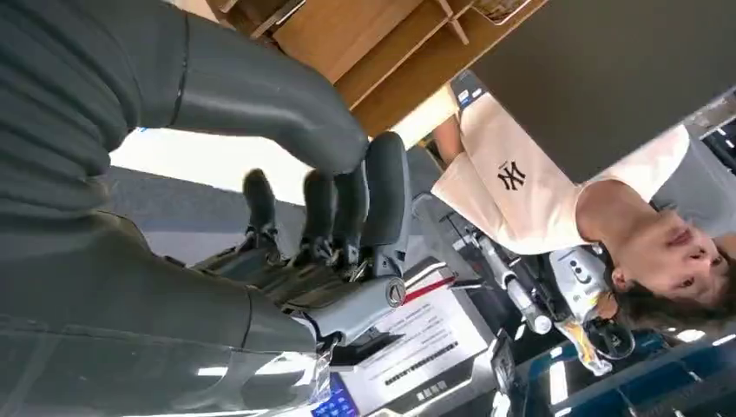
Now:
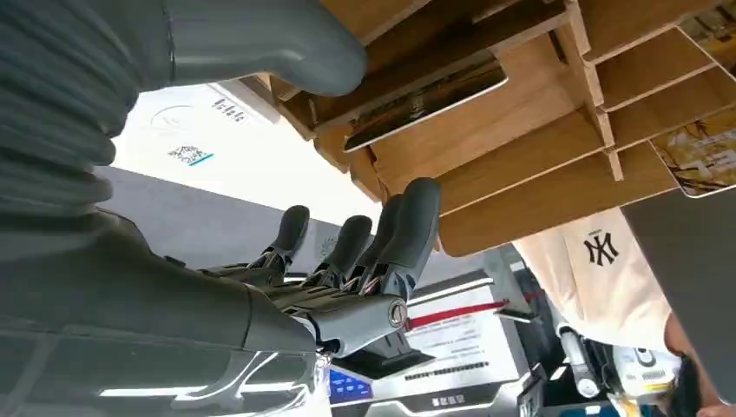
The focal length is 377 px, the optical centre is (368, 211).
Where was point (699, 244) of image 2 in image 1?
[541, 94]
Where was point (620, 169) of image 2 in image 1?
[463, 34]
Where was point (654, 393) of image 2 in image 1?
[596, 304]
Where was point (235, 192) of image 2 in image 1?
[181, 172]
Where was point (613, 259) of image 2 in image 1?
[522, 181]
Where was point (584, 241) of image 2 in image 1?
[497, 175]
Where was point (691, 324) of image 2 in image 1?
[549, 145]
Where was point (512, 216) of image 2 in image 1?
[408, 92]
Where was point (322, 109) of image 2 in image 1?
[251, 19]
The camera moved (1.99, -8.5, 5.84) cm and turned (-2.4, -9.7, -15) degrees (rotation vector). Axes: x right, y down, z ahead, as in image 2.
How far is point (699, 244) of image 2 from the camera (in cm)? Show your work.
In image 1: (541, 94)
Lens distortion: small
With the camera's turn undone = (541, 94) rotated by (2.4, 9.7, 15) degrees = (659, 127)
Shift in y = 127 − 244 = -117 px
Pixels from centre = 127 − 211 = -84 px
Depth = (focal length × move down − pixels from centre × move ahead) / shift = (377 × (-8.5) − (-84) × 5.84) / (-117) = (-3204.5 − (-490.56)) / (-117) = -2713.94 / (-117) = 23.2 cm
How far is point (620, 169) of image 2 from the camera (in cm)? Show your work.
In image 1: (463, 34)
Lens distortion: small
With the camera's turn undone = (463, 34) rotated by (2.4, 9.7, 15) degrees = (587, 43)
Shift in y = 43 − 169 = -126 px
Pixels from centre = 43 − 211 = -168 px
Depth = (focal length × move down − pixels from centre × move ahead) / shift = (377 × (-8.5) − (-168) × 5.84) / (-126) = (-3204.5 − (-981.12)) / (-126) = -2223.38 / (-126) = 17.6 cm
